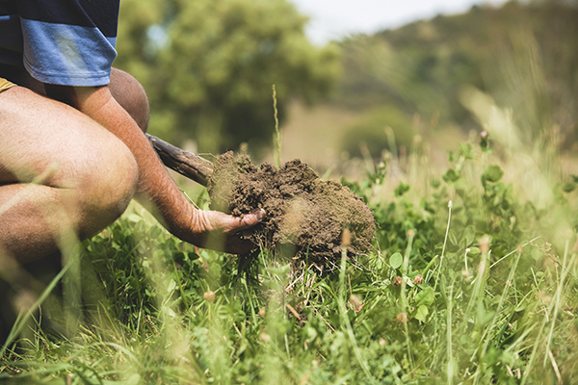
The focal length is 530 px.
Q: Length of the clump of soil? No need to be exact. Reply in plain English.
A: Best guess, 0.27 m.
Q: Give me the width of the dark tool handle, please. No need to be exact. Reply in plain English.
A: Looks like 0.04 m.
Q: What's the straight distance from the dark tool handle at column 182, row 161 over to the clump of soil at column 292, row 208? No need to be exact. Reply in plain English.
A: About 0.22 m, straight-line.
